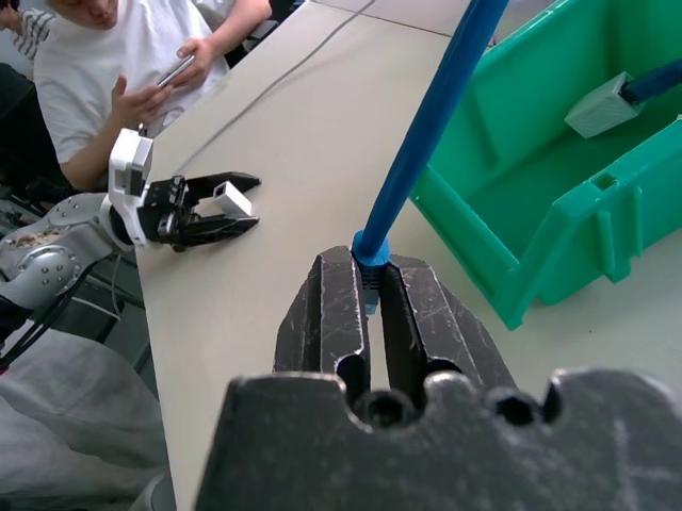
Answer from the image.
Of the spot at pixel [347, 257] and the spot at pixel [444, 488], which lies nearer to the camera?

Going with the spot at pixel [444, 488].

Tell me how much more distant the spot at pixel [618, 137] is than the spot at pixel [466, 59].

16.6 cm more distance.

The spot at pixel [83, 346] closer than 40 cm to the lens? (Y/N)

N.

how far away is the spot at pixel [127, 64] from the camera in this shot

Roughly 107.3 cm from the viewpoint.

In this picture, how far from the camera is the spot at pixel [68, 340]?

It's roughly 84.7 cm from the lens.

